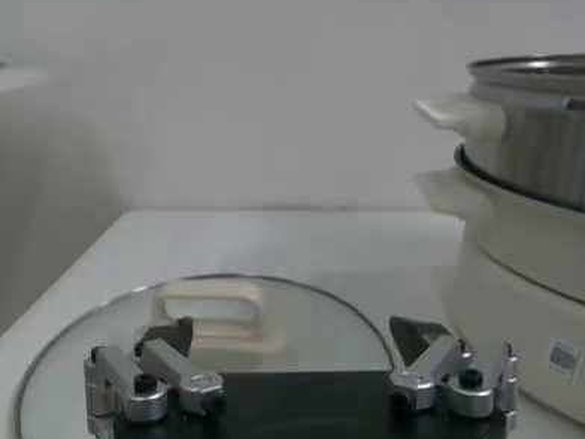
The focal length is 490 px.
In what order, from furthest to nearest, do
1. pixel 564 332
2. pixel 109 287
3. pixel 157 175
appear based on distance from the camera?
pixel 157 175
pixel 109 287
pixel 564 332

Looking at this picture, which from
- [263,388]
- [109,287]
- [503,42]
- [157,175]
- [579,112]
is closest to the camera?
[263,388]

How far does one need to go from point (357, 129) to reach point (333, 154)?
4.8 cm

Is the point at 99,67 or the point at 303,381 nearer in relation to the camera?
the point at 303,381

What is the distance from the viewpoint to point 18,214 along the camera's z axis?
2.390 ft

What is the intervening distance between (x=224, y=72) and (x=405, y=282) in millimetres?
364

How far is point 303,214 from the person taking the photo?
2.323 ft

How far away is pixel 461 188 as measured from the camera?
0.357 meters

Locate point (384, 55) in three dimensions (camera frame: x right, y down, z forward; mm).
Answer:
(119, -214, 650)

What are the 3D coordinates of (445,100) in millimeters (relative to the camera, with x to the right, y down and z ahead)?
(111, -86, 363)

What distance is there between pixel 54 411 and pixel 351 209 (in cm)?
48.8

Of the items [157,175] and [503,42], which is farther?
[157,175]

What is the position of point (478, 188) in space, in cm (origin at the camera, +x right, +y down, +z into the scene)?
(12.8, -2.1, 34.7)

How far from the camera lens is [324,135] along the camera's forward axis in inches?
27.11

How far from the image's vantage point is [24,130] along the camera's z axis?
2.247 feet

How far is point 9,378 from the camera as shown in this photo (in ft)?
1.207

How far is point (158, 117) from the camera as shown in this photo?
2.231 ft

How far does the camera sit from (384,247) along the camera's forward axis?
1.974 feet

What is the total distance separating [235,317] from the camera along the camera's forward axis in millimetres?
368

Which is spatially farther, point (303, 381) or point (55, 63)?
point (55, 63)

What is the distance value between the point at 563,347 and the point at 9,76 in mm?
560

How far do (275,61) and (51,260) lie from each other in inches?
18.21

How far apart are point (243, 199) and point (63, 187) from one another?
271mm
